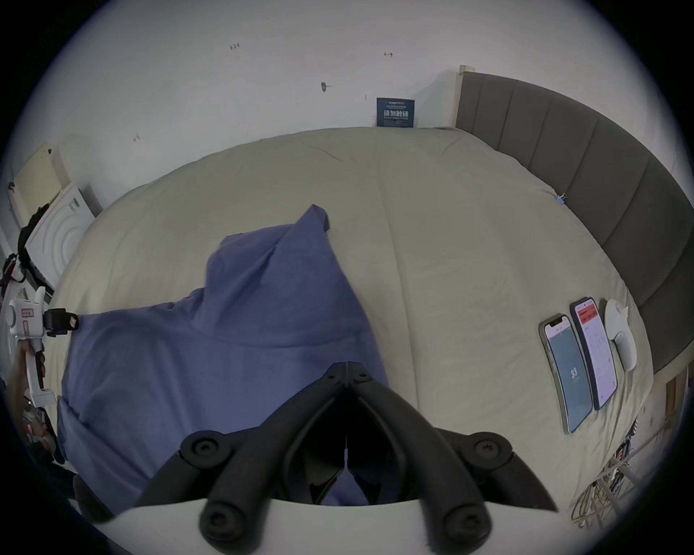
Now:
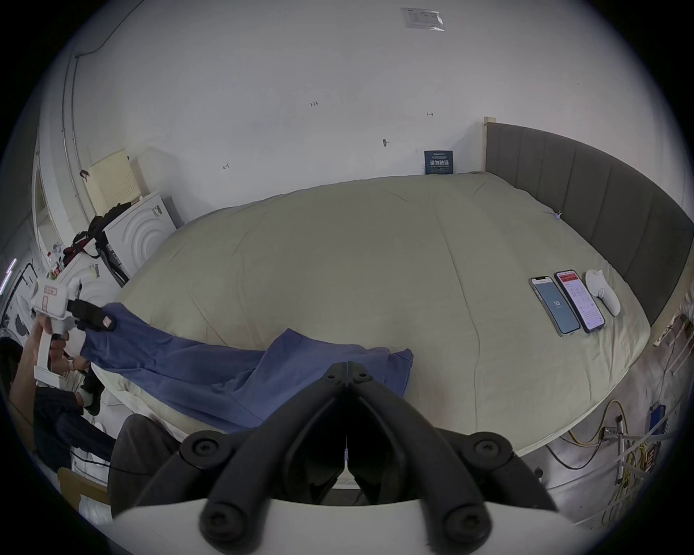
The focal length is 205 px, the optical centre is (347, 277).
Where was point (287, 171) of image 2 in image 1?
[201, 133]
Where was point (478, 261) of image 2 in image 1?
[454, 288]
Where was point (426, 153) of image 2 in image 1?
[379, 101]
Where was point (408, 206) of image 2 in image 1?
[338, 168]
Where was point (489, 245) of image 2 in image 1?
[474, 247]
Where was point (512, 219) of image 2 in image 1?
[504, 198]
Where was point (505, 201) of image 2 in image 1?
[489, 168]
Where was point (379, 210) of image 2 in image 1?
[289, 177]
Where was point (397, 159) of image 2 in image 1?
[340, 107]
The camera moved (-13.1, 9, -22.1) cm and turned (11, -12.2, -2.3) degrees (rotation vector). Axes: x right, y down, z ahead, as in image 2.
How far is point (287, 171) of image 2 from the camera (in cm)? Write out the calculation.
Same point in image 1: (201, 133)
Lens distortion: too large to triangulate
Depth: about 109.6 cm
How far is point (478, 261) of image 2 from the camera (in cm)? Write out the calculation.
Same point in image 1: (454, 288)
Lens distortion: too large to triangulate
Depth: about 39.2 cm
